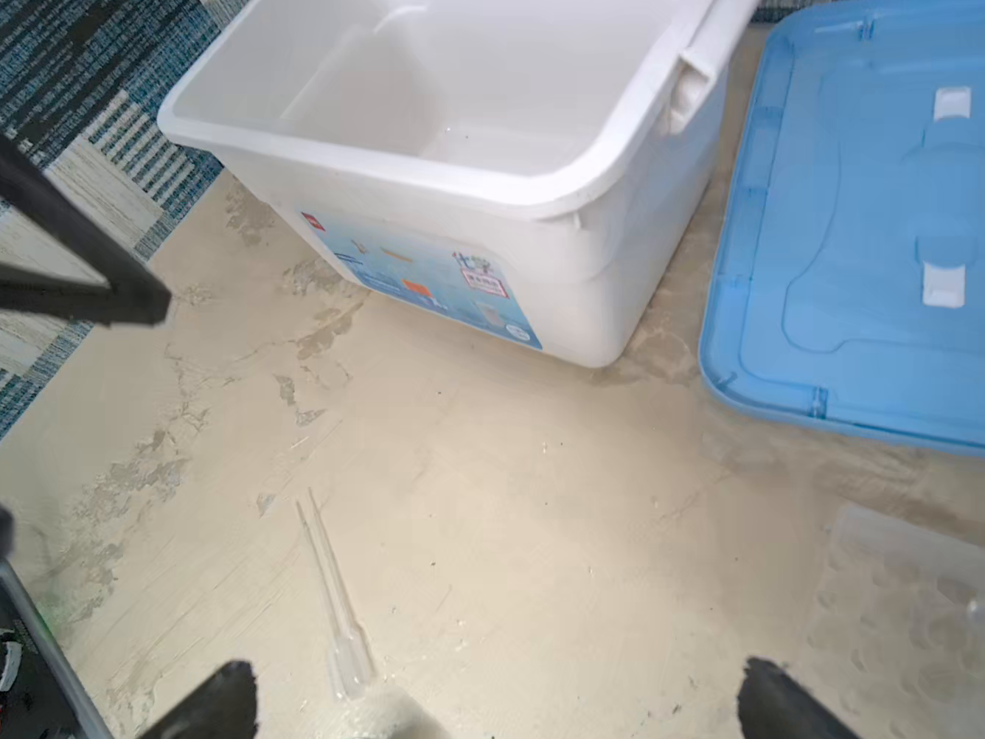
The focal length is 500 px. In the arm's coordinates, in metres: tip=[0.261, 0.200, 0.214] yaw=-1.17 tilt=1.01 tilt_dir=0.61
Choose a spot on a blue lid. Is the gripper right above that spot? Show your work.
Blue lid: at (966, 266)
Spot straight below the gripper: (616, 705)
Gap right in the image ≈ 0.226 m
Gap up in the image ≈ 0.204 m
Image right, in the arm's axes = (cos(yaw), sin(yaw)) = (cos(-1.17), sin(-1.17)) = (0.390, -0.921)
Image up, in the arm's axes = (-sin(yaw), cos(yaw)) = (0.921, 0.390)
Move = gap right × image right + gap up × image up = 0.226 × (0.390, -0.921) + 0.204 × (0.921, 0.390) = (0.276, -0.129) m
Target = tip + move = (0.261, 0.200) + (0.276, -0.129) = (0.537, 0.071) m
Distance to move = √(0.276² + (-0.129)²) = 0.305 m
Lined up (within 0.02 m)? 0.305 ≥ 0.02, so no
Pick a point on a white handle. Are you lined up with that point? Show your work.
White handle: at (705, 57)
Spot straight below the gripper: (616, 705)
Gap right in the image ≈ 0.077 m
Gap up in the image ≈ 0.192 m
Image right, in the arm's axes = (cos(yaw), sin(yaw)) = (cos(-1.17), sin(-1.17)) = (0.390, -0.921)
Image up, in the arm's axes = (-sin(yaw), cos(yaw)) = (0.921, 0.390)
Move = gap right × image right + gap up × image up = 0.077 × (0.390, -0.921) + 0.192 × (0.921, 0.390) = (0.207, 0.004) m
Target = tip + move = (0.261, 0.200) + (0.207, 0.004) = (0.468, 0.204) m
Distance to move = √(0.207² + 0.004²) = 0.207 m
Lined up (within 0.02 m)? 0.207 ≥ 0.02, so no
